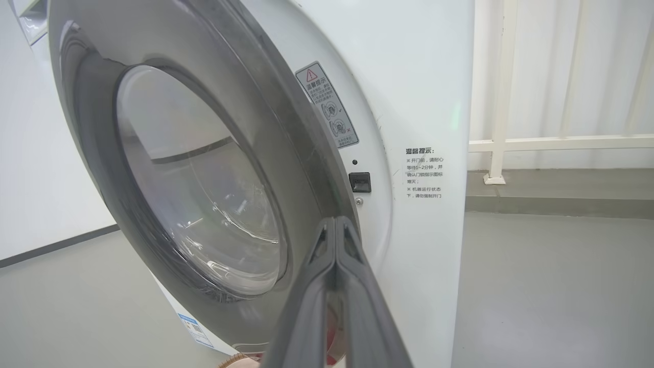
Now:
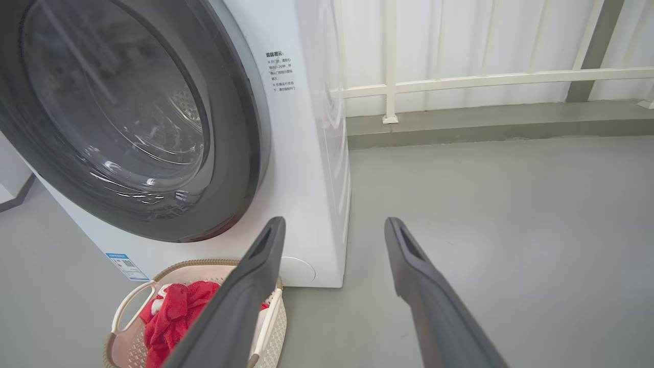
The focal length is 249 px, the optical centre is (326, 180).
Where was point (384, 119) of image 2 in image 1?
[487, 179]
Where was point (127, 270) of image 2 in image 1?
[195, 333]
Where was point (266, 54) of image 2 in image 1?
[407, 150]
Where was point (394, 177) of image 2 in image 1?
[505, 259]
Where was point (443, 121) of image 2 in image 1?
[567, 187]
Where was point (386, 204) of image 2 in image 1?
[499, 300]
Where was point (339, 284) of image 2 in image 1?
out of view
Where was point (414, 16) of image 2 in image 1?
[532, 64]
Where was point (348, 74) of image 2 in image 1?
hidden
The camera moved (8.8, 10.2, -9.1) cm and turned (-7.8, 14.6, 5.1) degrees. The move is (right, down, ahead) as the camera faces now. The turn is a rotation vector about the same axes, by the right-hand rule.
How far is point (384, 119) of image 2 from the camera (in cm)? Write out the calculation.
Same point in image 1: (487, 179)
Lens distortion: small
With the camera's turn undone = (487, 179) rotated by (7.8, -14.6, -5.1) degrees = (408, 137)
Parallax in x = 408 - 384 = 24 px
Pixels from centre = 408 - 326 = 82 px
Depth = (focal length × move right - pixels from centre × move ahead) / parallax = (249 × 8.8 - 82 × (-9.1)) / 24 = (2191.2 - (-746.2)) / 24 = 2937.4 / 24 = 122.4 cm
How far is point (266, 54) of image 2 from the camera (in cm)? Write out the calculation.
Same point in image 1: (407, 150)
Lens distortion: small
With the camera's turn undone = (407, 150) rotated by (7.8, -14.6, -5.1) degrees = (338, 113)
Parallax in x = 338 - 266 = 72 px
Pixels from centre = 338 - 326 = 12 px
Depth = (focal length × move right - pixels from centre × move ahead) / parallax = (249 × 8.8 - 12 × (-9.1)) / 72 = (2191.2 - (-109.2)) / 72 = 2300.4 / 72 = 32.0 cm
